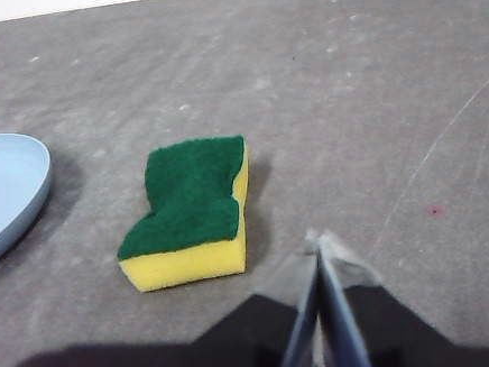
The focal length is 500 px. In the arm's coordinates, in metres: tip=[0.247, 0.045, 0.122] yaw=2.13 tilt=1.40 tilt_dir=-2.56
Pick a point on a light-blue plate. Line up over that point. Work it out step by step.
Light-blue plate: pixel (2, 171)
Where the gripper would land: below the picture
Gap right in the picture ≈ -0.275 m
Gap up in the picture ≈ 0.247 m
Picture right, in the arm's axes = (cos(yaw), sin(yaw)) = (cos(2.13), sin(2.13)) = (-0.531, 0.848)
Picture up, in the arm's axes = (-sin(yaw), cos(yaw)) = (-0.848, -0.531)
Move = gap right × picture right + gap up × picture up = -0.275 × (-0.531, 0.848) + 0.247 × (-0.848, -0.531) = (-0.063, -0.364) m
Target = tip + move = (0.247, 0.045) + (-0.063, -0.364) = (0.184, -0.319) m
Distance to move = √((-0.063)² + (-0.364)²) = 0.369 m
Lined up before moving (within 0.02 m)? 0.369 ≥ 0.02, so no
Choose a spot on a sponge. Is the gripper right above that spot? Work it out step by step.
Sponge: pixel (190, 238)
Where the gripper would land: below the picture
Gap right in the picture ≈ -0.082 m
Gap up in the picture ≈ 0.109 m
Picture right, in the arm's axes = (cos(yaw), sin(yaw)) = (cos(2.13), sin(2.13)) = (-0.531, 0.848)
Picture up, in the arm's axes = (-sin(yaw), cos(yaw)) = (-0.848, -0.531)
Move = gap right × picture right + gap up × picture up = -0.082 × (-0.531, 0.848) + 0.109 × (-0.848, -0.531) = (-0.049, -0.127) m
Target = tip + move = (0.247, 0.045) + (-0.049, -0.127) = (0.198, -0.082) m
Distance to move = √((-0.049)² + (-0.127)²) = 0.136 m
Lined up (within 0.02 m)? 0.136 ≥ 0.02, so no
